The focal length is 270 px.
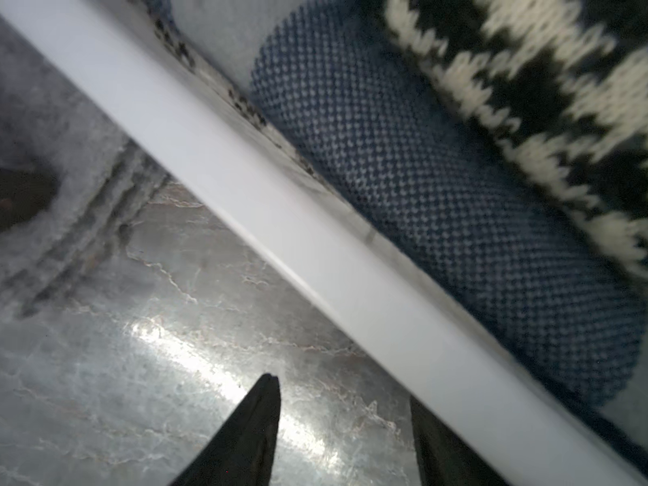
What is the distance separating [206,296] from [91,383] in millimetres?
71

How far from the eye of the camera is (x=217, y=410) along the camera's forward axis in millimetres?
148

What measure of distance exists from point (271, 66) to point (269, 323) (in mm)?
117

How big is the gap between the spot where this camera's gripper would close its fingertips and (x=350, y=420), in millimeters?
64

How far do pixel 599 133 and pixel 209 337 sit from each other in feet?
0.563

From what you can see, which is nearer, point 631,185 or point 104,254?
point 631,185

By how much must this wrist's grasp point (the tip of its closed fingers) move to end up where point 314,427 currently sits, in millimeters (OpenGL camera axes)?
(-11, -42, -51)

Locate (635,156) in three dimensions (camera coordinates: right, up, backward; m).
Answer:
(0.072, 0.018, -0.058)

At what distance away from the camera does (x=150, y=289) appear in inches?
6.10

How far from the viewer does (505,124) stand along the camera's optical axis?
7.2 cm

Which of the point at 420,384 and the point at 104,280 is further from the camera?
the point at 104,280

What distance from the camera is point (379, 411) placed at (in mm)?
146

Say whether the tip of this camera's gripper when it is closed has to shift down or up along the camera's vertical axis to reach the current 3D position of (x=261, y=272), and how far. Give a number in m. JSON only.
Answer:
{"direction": "up", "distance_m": 0.034}

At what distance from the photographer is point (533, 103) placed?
65 millimetres

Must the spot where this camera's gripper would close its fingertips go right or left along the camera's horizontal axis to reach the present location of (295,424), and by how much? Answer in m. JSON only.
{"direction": "left", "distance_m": 0.021}

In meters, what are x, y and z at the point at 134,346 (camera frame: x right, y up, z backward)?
(-0.100, -0.051, -0.152)

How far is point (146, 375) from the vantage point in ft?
0.494

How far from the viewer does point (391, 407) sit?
14.6 cm

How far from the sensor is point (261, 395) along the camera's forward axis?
0.081 meters

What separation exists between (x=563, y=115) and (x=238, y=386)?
0.168 meters

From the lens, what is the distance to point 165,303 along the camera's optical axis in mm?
154

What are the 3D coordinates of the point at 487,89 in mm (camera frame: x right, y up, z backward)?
(44, 39, -70)

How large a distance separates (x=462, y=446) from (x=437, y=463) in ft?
0.064

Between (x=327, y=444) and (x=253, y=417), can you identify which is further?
(x=327, y=444)
